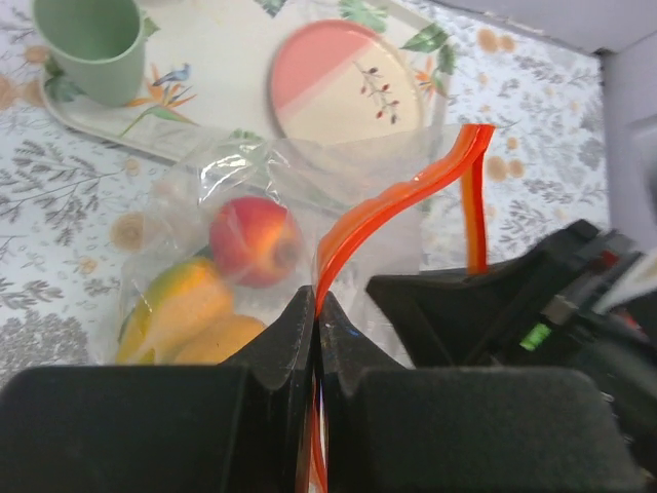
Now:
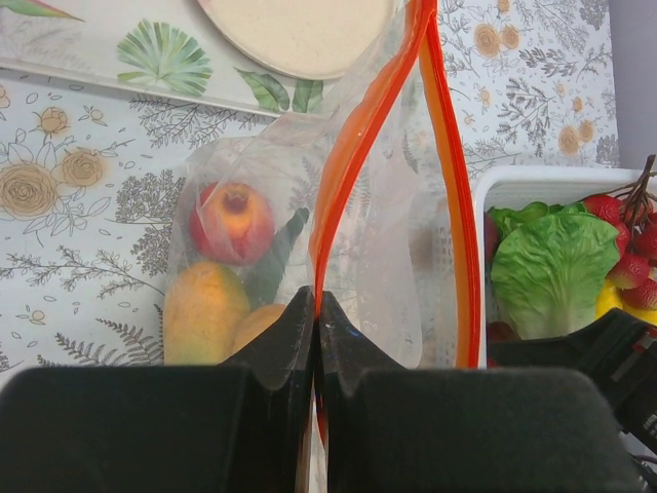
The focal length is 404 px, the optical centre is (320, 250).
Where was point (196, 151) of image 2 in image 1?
hidden
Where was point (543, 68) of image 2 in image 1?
[543, 195]
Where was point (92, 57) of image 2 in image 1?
[199, 149]
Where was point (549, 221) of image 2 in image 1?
hidden
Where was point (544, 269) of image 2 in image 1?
hidden
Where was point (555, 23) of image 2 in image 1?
[556, 161]
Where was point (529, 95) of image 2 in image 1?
[529, 215]
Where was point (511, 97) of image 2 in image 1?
[514, 214]
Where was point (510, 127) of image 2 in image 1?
[511, 239]
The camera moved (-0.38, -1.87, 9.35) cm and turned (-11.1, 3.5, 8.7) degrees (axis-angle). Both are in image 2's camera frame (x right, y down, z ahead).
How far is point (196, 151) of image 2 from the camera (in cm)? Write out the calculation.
Same point in image 1: hidden, so can't triangulate
Depth by eye ~ 34.0 cm
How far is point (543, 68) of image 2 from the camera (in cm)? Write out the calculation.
Same point in image 1: (543, 195)
Lens distortion: small
Corrected for the turn = (543, 195) rotated by (11.1, -3.5, -8.7) degrees = (506, 83)
Shift in x = 506 - 543 = -37 px
Pixels from centre = 506 - 320 = 186 px
Depth = (focal length * move right - pixels from centre * move ahead) / shift = (404 * (-0.38) - 186 * 9.35) / (-37) = (-153.52 - 1739.1) / (-37) = -1892.62 / (-37) = 51.2 cm
